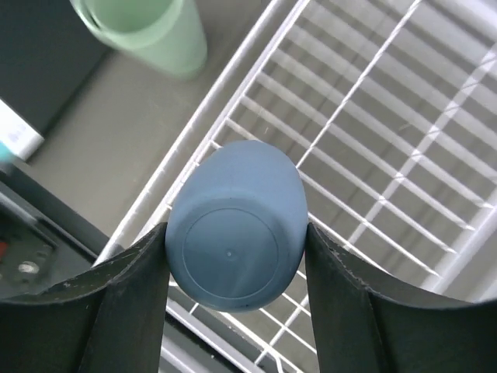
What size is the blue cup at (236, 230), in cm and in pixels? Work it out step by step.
Real size ≈ 8.1 cm
Opposite edges: (217, 309), (259, 142)
Apparent size = √((259 - 217)² + (309 - 142)²) = 172 px
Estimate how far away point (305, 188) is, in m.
0.35
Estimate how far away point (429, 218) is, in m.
0.34
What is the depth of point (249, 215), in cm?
11.2
